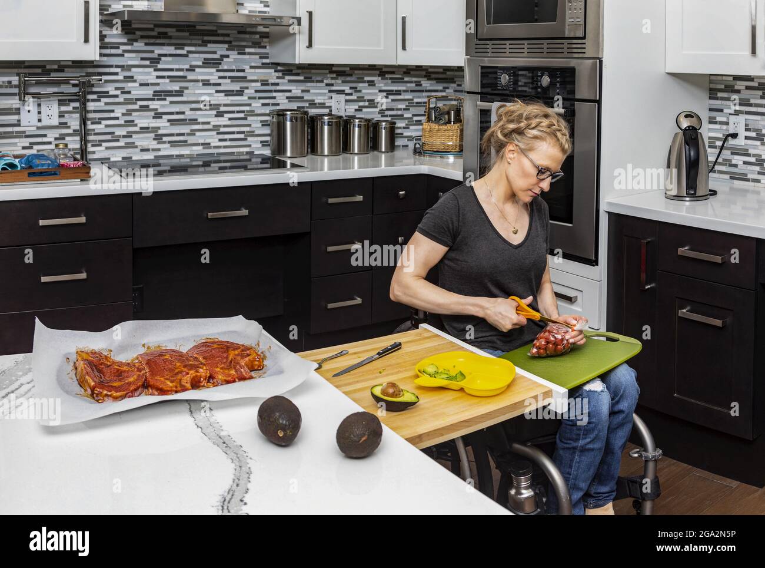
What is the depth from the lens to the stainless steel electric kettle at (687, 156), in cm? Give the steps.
Edges: (689, 110), (686, 200)
True span across the view ≈ 32.6 cm
Span in pixels = sqrt((689 - 686)^2 + (200 - 110)^2) = 90 px
Focal length ≈ 820 px
Distance from the camera = focal length * true span / span in pixels = 820 * 32.6 / 90 = 297.0 cm
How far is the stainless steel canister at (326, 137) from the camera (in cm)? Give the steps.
Edges: (327, 114), (327, 156)
True span across the view ≈ 20.6 cm
Span in pixels = 156 - 114 = 42 px
Distance from the camera = focal length * true span / span in pixels = 820 * 20.6 / 42 = 402.2 cm
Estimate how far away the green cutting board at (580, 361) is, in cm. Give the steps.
Edges: (518, 369), (637, 339)
True span across the view ≈ 27.2 cm
Span in pixels = sqrt((637 - 518)^2 + (369 - 339)^2) = 123 px
Distance from the camera = focal length * true span / span in pixels = 820 * 27.2 / 123 = 181.3 cm
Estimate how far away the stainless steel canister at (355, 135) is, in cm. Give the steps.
Edges: (357, 117), (357, 154)
True span across the view ≈ 18.4 cm
Span in pixels = 154 - 117 = 37 px
Distance from the camera = focal length * true span / span in pixels = 820 * 18.4 / 37 = 407.8 cm
